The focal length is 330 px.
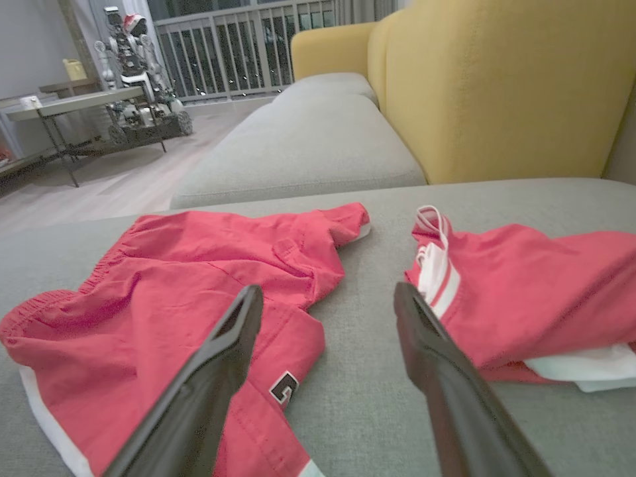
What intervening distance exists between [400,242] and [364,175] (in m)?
0.363

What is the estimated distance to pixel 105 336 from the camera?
0.247 meters

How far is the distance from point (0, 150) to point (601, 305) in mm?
3097

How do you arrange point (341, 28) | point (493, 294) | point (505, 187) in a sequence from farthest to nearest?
point (341, 28)
point (505, 187)
point (493, 294)

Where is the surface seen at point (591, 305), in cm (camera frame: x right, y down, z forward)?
(16.9, 4.1, 19.3)

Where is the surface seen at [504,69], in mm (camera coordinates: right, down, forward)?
(300, -272, 535)

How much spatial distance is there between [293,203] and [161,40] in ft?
14.312

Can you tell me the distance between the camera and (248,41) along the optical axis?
378.0 cm

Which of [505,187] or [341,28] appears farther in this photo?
[341,28]

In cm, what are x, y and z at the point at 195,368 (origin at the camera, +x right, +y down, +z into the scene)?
(-2.9, 3.0, 7.4)

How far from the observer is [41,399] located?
0.725 ft

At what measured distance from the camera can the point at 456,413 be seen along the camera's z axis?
62 mm

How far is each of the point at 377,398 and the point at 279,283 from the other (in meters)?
0.123

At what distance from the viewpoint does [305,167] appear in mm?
702

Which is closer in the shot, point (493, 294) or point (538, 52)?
point (493, 294)

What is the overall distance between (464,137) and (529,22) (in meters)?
0.185

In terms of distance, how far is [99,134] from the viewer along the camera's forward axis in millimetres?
3249

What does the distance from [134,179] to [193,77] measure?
2511 millimetres

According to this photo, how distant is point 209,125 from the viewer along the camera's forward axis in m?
3.373

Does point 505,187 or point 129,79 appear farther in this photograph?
point 129,79

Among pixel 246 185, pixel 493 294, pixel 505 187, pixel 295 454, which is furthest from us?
pixel 246 185

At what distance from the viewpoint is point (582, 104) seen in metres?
0.545

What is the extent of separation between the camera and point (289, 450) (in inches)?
6.47
